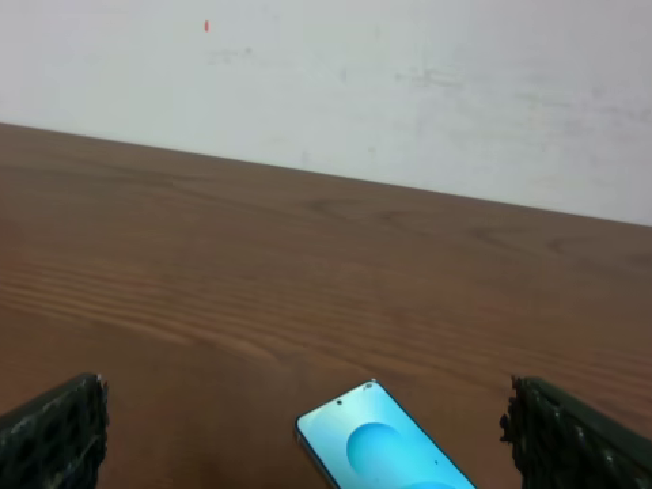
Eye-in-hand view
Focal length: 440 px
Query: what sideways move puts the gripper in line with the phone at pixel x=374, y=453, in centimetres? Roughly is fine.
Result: Right: 4 centimetres.
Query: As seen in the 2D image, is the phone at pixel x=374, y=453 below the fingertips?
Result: Yes.
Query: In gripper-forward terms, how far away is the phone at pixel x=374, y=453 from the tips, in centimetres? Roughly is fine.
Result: 11 centimetres.
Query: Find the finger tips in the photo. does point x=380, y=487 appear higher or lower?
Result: Lower.
